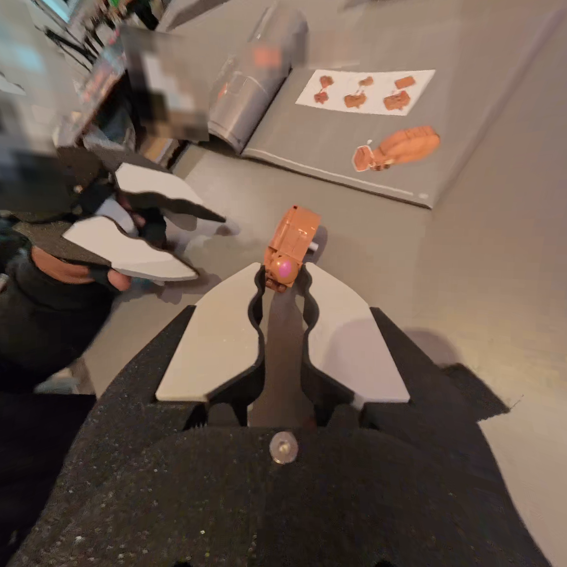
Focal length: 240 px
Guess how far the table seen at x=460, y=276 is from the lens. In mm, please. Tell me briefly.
Roughly 119 mm.
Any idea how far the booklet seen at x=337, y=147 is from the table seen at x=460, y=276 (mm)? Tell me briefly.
Somewhere around 126 mm.
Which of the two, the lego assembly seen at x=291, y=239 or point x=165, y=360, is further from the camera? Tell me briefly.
My answer is the lego assembly seen at x=291, y=239.
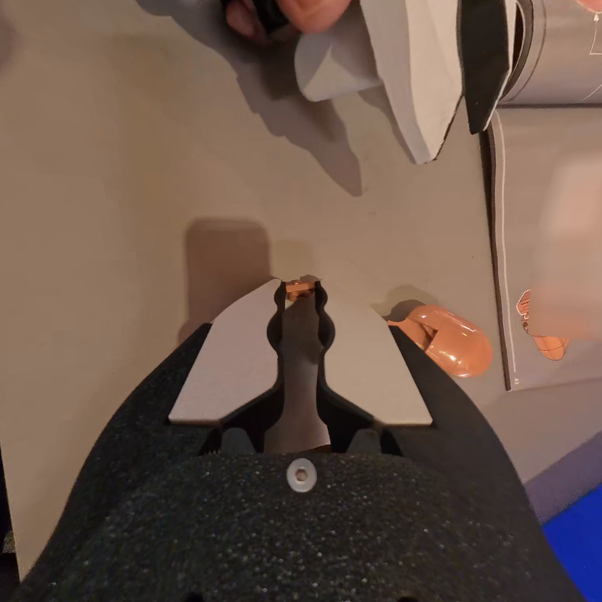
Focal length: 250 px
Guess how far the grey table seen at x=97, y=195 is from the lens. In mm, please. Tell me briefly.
Roughly 143 mm.
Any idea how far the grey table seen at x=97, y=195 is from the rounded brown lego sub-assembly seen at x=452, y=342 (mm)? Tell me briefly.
Somewhere around 213 mm.
